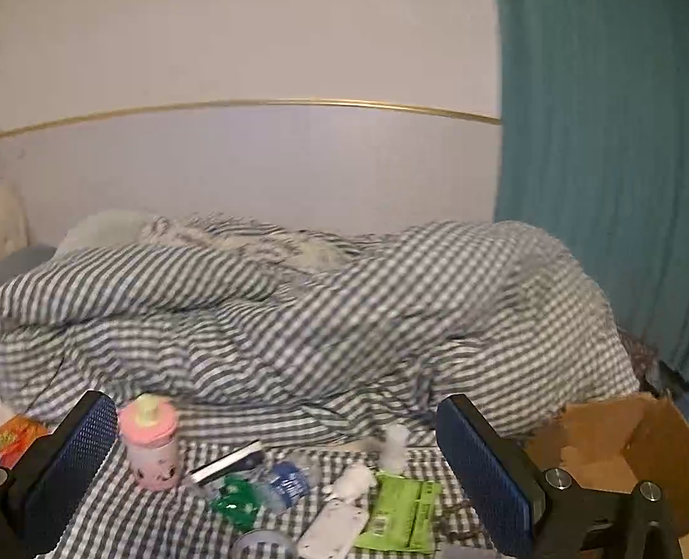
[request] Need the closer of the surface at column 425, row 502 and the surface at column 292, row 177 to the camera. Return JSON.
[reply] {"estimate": "surface at column 425, row 502"}
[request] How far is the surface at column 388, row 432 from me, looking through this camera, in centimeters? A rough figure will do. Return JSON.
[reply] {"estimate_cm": 54}
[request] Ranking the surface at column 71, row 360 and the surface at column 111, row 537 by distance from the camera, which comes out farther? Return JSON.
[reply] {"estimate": "surface at column 71, row 360"}
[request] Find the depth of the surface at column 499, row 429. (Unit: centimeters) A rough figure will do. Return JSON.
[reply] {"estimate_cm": 59}
